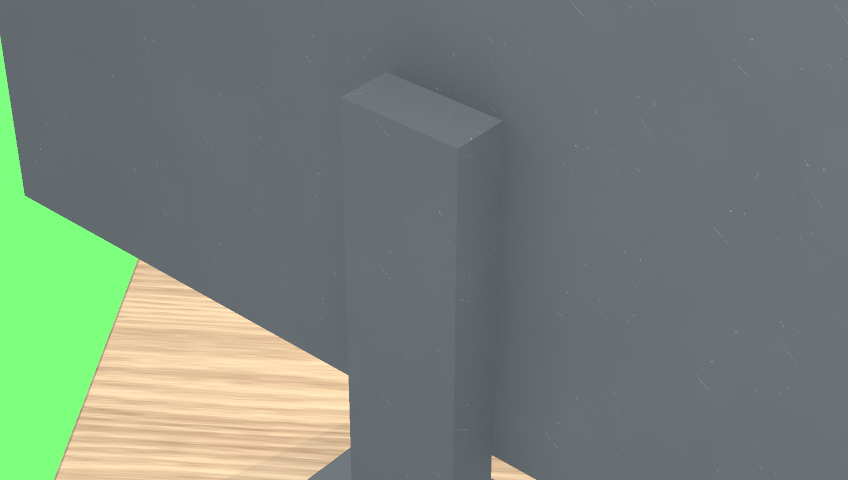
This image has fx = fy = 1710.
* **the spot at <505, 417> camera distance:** 67.9 centimeters
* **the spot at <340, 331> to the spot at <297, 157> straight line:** 8.1 centimeters
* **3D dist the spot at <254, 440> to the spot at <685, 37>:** 42.4 centimeters
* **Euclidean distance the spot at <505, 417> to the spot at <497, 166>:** 11.7 centimeters
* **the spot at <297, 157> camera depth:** 69.5 centimeters
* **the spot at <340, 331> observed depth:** 72.8 centimeters
